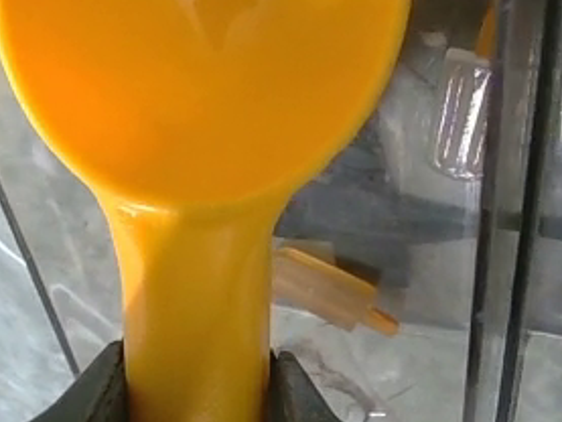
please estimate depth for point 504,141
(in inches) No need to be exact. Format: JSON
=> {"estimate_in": 6}
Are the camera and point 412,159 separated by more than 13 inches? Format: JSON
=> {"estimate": false}
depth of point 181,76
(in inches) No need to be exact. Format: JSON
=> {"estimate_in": 5}
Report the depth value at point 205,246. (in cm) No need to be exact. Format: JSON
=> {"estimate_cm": 12}
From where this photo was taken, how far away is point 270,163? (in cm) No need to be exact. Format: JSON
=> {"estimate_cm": 12}
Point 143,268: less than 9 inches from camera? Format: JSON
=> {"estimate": true}
